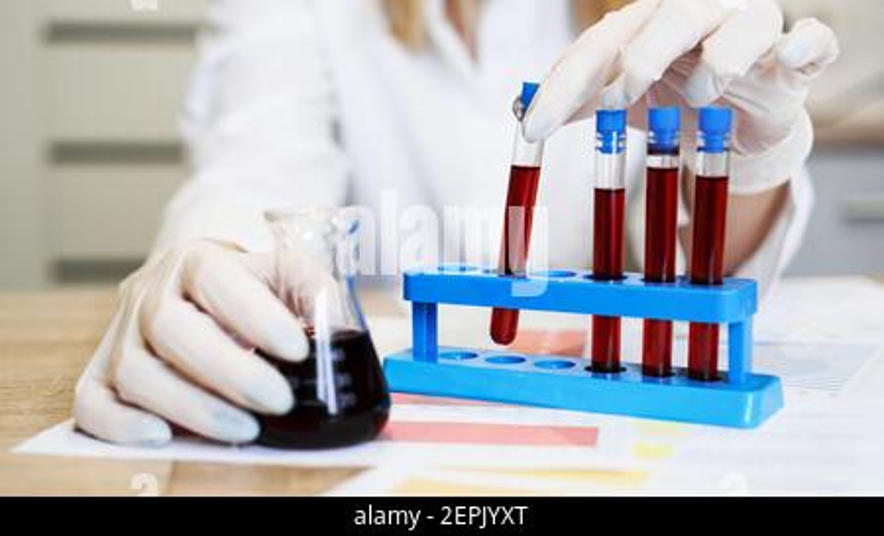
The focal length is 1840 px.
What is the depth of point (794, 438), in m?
0.902
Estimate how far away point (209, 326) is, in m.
0.892
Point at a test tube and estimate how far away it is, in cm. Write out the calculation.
Position in the image: (710, 232)
Opposite edges: (702, 379), (716, 108)
Size in pixels = sqrt((716 - 702)^2 + (379 - 108)^2) = 271 px
True size: about 13.7 cm
Depth = focal length * true size / size in pixels = 1840 * 13.7 / 271 = 93.0 cm
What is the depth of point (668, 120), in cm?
92.1
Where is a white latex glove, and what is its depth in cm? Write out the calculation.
Position in the image: (191, 350)
Opposite edges: (89, 432), (307, 277)
Size in pixels = sqrt((307 - 89)^2 + (432 - 277)^2) = 267 px
True size: about 13.1 cm
Depth = focal length * true size / size in pixels = 1840 * 13.1 / 267 = 90.3 cm
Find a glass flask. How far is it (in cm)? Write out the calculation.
Position in the image: (331, 334)
Opposite edges: (315, 209), (334, 446)
Size in pixels = sqrt((334 - 315)^2 + (446 - 209)^2) = 238 px
True size: about 11.5 cm
Depth = focal length * true size / size in pixels = 1840 * 11.5 / 238 = 88.9 cm
